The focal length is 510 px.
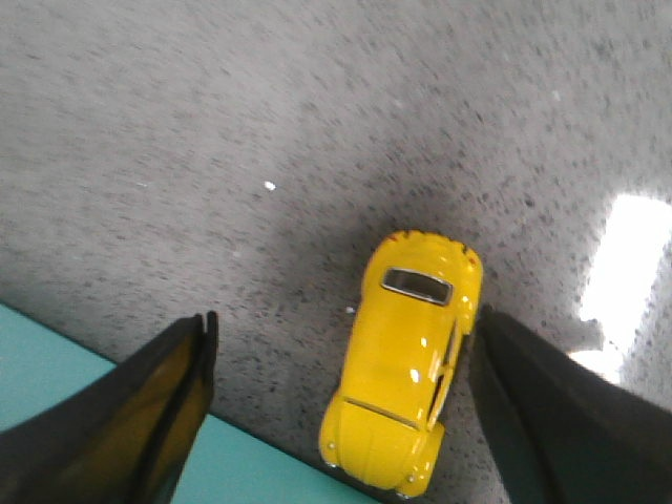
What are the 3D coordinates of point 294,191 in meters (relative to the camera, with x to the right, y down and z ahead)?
(-0.020, -0.018, 0.247)

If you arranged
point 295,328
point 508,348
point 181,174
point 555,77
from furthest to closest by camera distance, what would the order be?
1. point 181,174
2. point 295,328
3. point 555,77
4. point 508,348

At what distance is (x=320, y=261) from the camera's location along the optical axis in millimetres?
240

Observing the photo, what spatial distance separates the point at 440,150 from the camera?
226 mm

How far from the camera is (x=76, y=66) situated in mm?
294

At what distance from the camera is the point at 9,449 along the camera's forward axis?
0.07 meters

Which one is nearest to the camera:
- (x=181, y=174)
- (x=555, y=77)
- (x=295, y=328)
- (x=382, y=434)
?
(x=382, y=434)

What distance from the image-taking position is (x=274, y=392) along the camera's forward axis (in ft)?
0.80

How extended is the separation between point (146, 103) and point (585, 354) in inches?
9.53

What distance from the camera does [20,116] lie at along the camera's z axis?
305mm

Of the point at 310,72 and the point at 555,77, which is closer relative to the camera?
the point at 555,77

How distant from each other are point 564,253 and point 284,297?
0.407ft

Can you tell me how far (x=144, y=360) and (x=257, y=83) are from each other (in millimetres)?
193

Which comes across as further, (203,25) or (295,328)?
(203,25)

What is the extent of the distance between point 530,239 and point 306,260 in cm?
9.9

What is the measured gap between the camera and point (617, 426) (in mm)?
67

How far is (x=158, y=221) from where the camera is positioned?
270 mm

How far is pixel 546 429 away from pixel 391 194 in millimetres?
156

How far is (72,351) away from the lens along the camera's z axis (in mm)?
257

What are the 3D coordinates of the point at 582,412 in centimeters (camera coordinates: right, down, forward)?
(3.4, 2.6, 7.2)

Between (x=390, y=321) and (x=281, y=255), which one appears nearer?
(x=390, y=321)

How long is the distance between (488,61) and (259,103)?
0.11 meters

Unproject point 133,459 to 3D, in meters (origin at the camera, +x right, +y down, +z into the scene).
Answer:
(-0.031, 0.035, 0.080)
